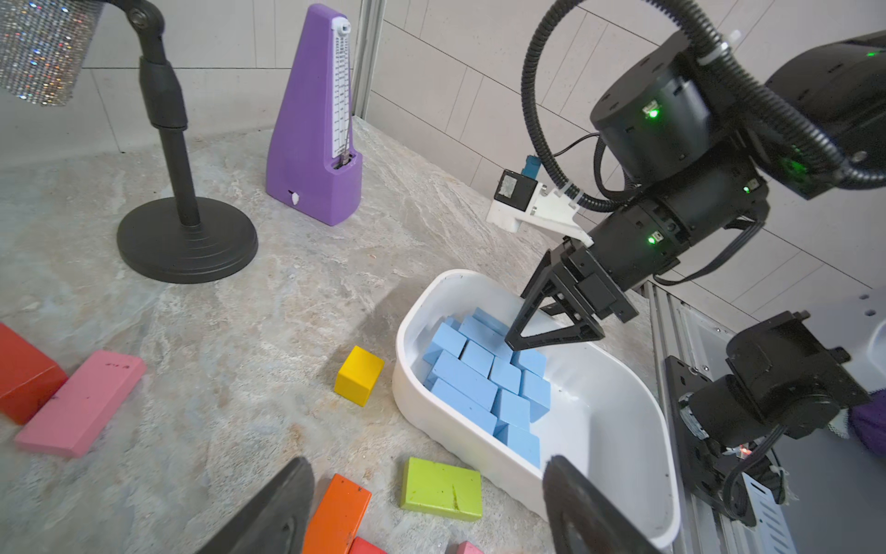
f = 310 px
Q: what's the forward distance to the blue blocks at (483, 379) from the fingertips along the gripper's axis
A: about 0.155 m
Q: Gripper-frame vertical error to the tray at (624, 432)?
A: 0.159 m down
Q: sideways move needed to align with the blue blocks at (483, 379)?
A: 0.048 m to the right
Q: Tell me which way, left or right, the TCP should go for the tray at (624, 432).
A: right
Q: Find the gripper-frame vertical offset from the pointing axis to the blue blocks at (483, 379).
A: 0.108 m down
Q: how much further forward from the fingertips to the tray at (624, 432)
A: about 0.143 m
